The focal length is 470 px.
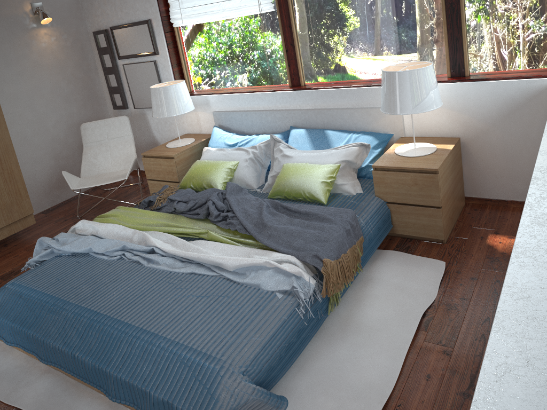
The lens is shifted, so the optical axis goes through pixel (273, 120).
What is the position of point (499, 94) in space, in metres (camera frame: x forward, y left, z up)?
(3.11, -1.51, 0.18)

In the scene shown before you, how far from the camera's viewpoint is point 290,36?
4.01 metres

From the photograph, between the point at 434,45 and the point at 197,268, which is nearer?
the point at 197,268

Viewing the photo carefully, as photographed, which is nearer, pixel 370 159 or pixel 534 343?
pixel 534 343

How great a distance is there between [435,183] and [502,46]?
3.54 feet

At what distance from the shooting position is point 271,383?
77.4 inches

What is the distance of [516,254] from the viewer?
1.24m

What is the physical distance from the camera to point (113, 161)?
4805 mm

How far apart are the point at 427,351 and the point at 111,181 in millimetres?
3142

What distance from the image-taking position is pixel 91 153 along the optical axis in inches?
189

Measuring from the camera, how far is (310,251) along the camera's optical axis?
2340 mm

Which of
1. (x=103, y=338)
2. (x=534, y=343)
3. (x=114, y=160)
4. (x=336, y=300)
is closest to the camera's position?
(x=534, y=343)

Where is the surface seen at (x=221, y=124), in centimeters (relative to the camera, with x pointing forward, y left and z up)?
(451, 50, -4)

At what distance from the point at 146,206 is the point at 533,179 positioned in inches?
106

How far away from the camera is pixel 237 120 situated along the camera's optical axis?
4385mm

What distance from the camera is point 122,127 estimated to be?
4853mm

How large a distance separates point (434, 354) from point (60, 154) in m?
4.22

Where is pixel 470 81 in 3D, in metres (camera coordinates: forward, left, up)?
(3.20, -1.35, 0.27)

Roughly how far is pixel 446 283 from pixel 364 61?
1.80 meters

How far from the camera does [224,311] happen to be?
2.17 metres

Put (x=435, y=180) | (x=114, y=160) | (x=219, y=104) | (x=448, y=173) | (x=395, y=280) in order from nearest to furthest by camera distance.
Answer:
1. (x=395, y=280)
2. (x=435, y=180)
3. (x=448, y=173)
4. (x=219, y=104)
5. (x=114, y=160)

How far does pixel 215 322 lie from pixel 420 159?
1.66 metres

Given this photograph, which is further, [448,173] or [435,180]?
[448,173]
